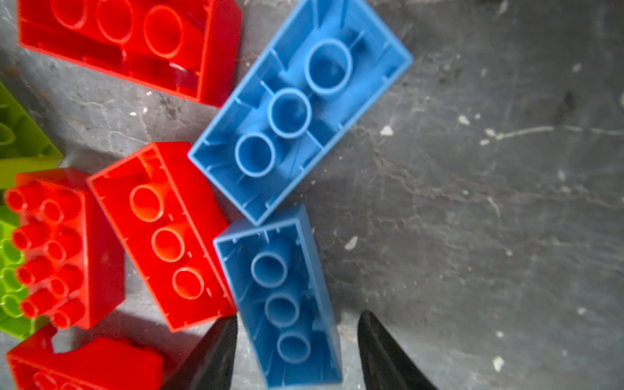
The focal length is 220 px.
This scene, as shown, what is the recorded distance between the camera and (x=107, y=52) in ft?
0.27

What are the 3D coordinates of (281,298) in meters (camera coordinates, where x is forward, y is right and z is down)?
(0.087, -0.007, 0.039)

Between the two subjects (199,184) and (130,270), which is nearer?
(199,184)

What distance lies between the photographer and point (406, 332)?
102 mm

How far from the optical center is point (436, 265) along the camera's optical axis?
0.09m

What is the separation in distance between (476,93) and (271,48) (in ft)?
0.24

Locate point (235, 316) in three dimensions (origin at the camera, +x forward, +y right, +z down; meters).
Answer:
(0.091, -0.026, 0.047)

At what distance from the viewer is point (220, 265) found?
0.08 meters

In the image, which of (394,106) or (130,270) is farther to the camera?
(130,270)

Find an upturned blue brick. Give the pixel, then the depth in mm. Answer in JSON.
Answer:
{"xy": [280, 296], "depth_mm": 82}

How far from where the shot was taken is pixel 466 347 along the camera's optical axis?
0.325ft

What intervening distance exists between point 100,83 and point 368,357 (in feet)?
0.50

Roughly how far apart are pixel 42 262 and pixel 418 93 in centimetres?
16.9

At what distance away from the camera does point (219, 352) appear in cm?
7.3

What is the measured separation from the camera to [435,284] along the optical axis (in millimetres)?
94

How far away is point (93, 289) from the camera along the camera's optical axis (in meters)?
0.10

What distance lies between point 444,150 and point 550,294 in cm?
7.2
